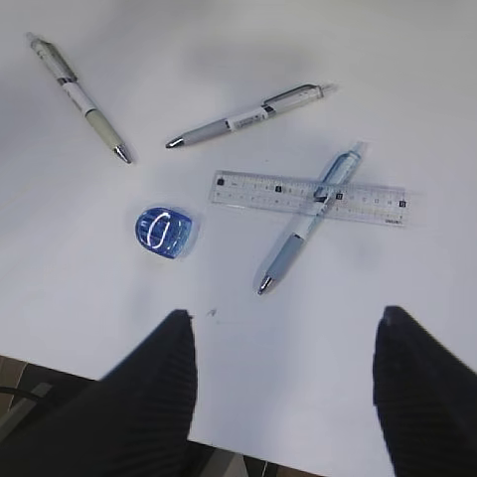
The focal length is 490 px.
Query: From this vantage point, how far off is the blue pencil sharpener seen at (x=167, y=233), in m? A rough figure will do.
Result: 0.38 m.
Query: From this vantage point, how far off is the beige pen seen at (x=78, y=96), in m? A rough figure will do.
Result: 0.41 m.
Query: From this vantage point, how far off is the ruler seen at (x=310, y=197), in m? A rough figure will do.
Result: 0.39 m.
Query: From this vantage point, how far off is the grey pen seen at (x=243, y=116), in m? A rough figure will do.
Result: 0.40 m.
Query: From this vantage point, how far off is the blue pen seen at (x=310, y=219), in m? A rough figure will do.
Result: 0.39 m.
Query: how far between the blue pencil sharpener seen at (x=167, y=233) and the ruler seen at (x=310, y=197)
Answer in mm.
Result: 117 mm.
